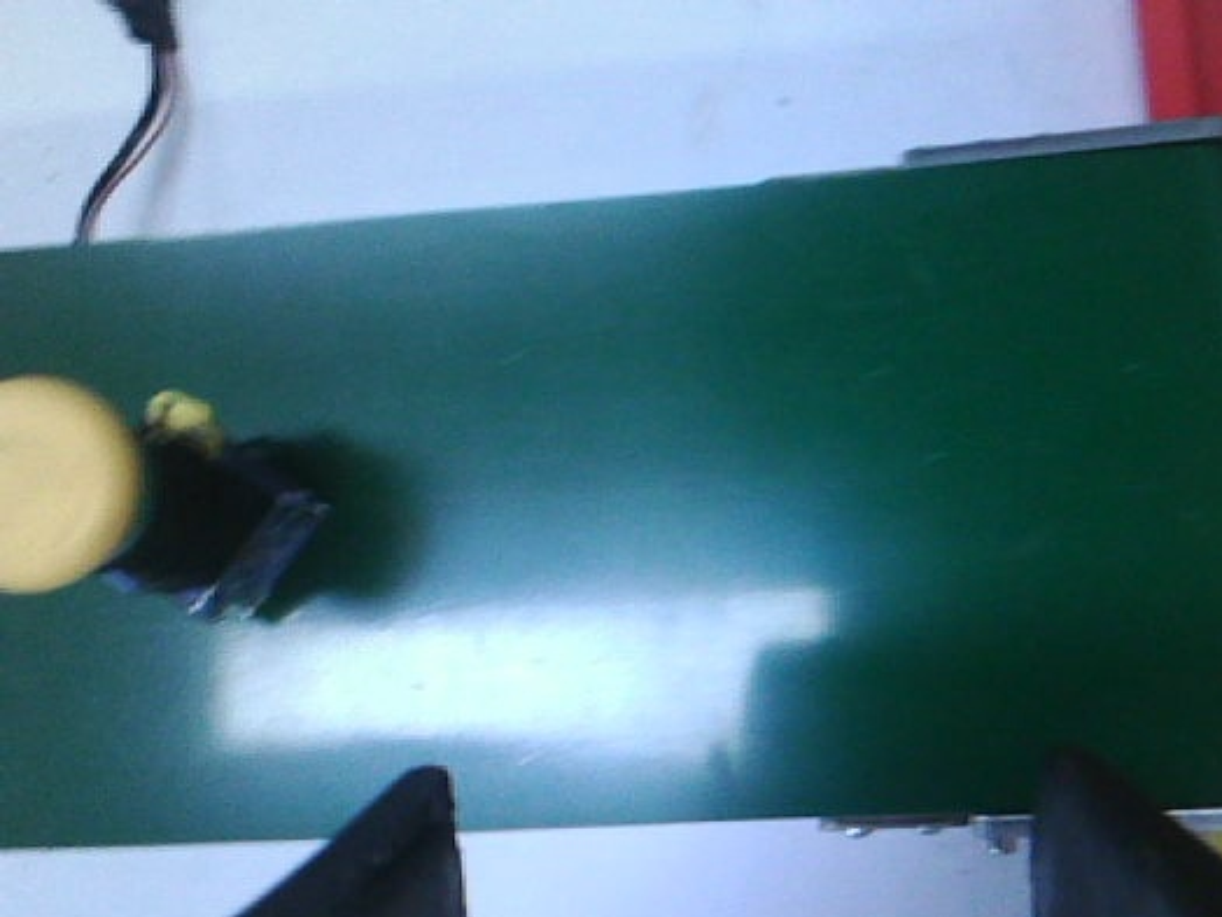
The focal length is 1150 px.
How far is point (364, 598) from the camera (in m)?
0.26
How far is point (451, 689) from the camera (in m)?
0.26
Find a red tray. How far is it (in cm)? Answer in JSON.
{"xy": [1216, 52], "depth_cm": 33.1}
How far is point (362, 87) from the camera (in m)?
0.35
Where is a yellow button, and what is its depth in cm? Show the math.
Position in the image: (71, 453)
Endpoints: (72, 383), (72, 582)
Size in the image = 582 − 383 = 199 px
Actual size ≈ 3.5 cm
Distance = focal length × actual size ÷ size in the image = 1150 × 3.5 ÷ 199 = 20.2 cm
